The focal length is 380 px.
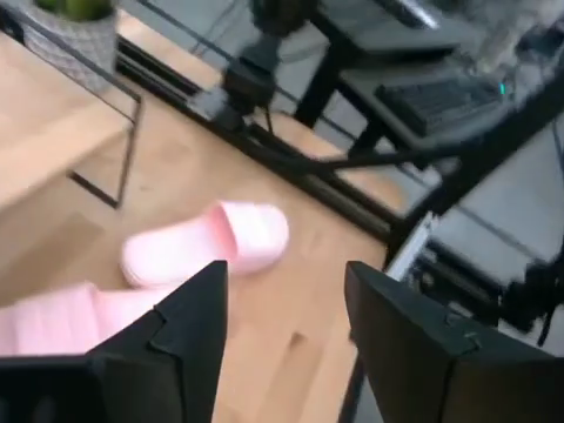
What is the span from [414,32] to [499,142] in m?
0.651

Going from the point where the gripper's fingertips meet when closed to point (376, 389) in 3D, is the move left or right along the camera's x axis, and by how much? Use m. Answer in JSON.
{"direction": "right", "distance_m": 0.019}

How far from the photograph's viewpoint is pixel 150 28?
78.6cm

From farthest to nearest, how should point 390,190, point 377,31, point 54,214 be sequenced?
point 377,31 → point 390,190 → point 54,214

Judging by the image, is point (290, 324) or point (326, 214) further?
point (326, 214)

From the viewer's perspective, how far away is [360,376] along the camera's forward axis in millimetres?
509

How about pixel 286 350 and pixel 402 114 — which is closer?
pixel 286 350

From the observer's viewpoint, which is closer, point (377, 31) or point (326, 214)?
point (326, 214)

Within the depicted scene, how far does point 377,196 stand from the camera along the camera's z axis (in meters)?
0.760

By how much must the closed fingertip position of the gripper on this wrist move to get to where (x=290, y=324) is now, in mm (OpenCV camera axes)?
(8, 133, 403)

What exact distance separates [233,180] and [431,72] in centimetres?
72.8

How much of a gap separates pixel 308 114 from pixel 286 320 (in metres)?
0.677

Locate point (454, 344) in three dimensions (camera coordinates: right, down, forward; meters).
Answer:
(0.028, 0.022, 0.064)

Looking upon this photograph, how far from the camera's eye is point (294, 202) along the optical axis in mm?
667

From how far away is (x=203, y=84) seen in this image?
0.738 metres

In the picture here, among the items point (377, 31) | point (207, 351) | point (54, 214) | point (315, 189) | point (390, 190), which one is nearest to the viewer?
point (207, 351)

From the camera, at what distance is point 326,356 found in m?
0.506

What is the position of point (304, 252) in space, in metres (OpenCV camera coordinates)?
(0.035, 0.064, 0.605)

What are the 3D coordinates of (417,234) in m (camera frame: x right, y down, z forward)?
(0.214, 0.037, 0.619)

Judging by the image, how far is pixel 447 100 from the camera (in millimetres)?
988

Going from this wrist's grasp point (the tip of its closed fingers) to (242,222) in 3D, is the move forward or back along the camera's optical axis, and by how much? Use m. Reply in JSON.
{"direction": "forward", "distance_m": 0.400}

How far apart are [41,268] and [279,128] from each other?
0.489 meters

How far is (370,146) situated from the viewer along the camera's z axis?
3.105 feet

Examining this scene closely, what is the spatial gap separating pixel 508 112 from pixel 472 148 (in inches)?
2.42

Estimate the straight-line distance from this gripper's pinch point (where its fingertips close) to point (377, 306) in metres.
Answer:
0.030

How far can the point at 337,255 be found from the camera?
0.631m

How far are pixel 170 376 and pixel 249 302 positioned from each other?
46.5cm
